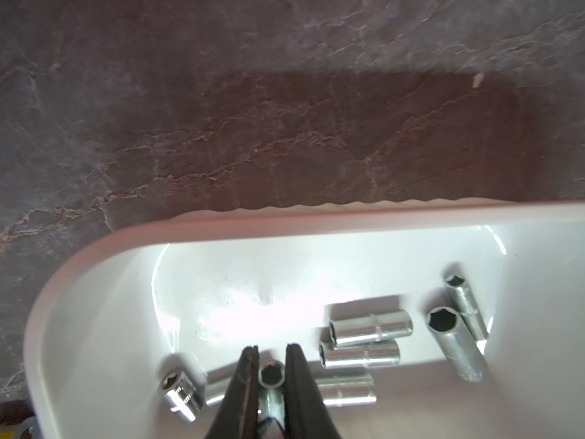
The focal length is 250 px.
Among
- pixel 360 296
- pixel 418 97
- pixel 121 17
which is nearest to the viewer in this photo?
pixel 121 17

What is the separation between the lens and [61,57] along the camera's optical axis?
0.345ft

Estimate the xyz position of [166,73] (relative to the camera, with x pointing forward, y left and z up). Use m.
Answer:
(0.114, 0.061, 0.066)

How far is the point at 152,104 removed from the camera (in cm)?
11.6

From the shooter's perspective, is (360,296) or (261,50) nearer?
(261,50)

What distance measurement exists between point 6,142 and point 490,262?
279mm

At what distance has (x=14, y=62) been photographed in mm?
103

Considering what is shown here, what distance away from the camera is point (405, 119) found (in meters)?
0.138

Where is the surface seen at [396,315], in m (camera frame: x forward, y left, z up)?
(0.159, -0.064, -0.056)

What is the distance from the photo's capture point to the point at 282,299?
0.496 feet

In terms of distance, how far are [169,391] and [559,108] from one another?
0.882 feet

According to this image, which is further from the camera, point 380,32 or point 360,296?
point 360,296

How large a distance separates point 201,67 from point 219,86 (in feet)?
0.037

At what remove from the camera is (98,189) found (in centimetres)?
12.1

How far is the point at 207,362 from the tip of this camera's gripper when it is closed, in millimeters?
82

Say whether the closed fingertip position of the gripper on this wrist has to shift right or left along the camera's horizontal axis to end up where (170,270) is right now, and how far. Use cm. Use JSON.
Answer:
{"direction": "left", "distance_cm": 6.1}

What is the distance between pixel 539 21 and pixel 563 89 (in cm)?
3.7

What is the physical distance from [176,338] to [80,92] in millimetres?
133

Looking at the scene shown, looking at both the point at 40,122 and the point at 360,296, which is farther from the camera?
the point at 360,296

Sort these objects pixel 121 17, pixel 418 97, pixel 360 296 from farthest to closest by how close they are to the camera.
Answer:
1. pixel 360 296
2. pixel 418 97
3. pixel 121 17

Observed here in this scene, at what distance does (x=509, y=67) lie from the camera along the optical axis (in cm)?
14.1

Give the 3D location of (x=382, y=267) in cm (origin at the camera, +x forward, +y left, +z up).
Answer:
(15.7, -5.5, -2.8)

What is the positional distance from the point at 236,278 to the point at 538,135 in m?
0.191

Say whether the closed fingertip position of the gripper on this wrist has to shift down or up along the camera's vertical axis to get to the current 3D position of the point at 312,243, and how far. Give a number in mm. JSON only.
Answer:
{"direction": "up", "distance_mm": 37}

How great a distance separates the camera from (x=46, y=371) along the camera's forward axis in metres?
0.075

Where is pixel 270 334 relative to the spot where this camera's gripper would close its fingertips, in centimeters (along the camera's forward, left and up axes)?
(6.0, 0.6, -1.8)

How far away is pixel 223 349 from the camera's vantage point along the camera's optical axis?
15.3 centimetres
